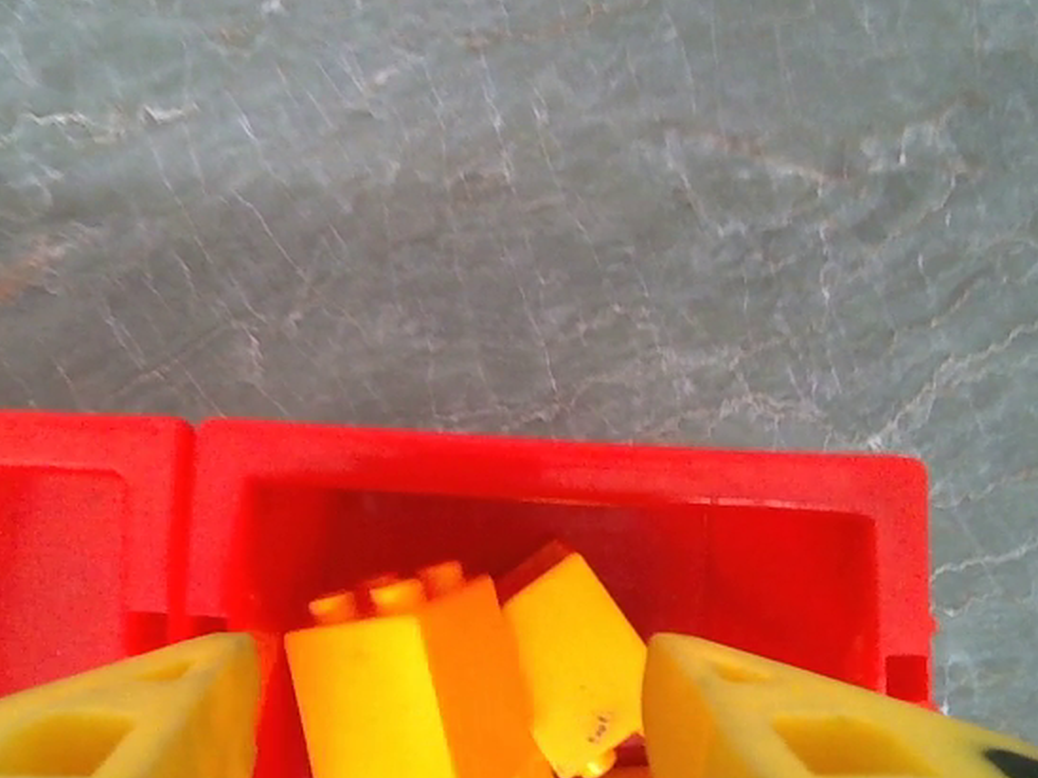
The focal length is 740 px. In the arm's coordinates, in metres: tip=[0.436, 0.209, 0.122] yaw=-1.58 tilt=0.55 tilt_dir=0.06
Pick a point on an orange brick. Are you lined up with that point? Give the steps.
Orange brick: at (408, 703)
Spot straight below the gripper: (464, 602)
Offset right in the picture ≈ -0.010 m
Offset up in the picture ≈ -0.016 m
Picture right, in the arm's axes = (cos(yaw), sin(yaw)) = (cos(-1.58), sin(-1.58)) = (-0.009, -1.000)
Picture up, in the arm's axes = (-sin(yaw), cos(yaw)) = (1.000, -0.009)
Move = offset right · picture right + offset up · picture up = -0.010 · (-0.009, -1.000) + (-0.016) · (1.000, -0.009) = (-0.016, 0.010) m
New position = tip + move = (0.436, 0.209) + (-0.016, 0.010) = (0.420, 0.219) m
Length of the move = √((-0.016)² + 0.010²) = 0.019 m
Lined up (within 0.02 m)? 0.019 < 0.02, so yes
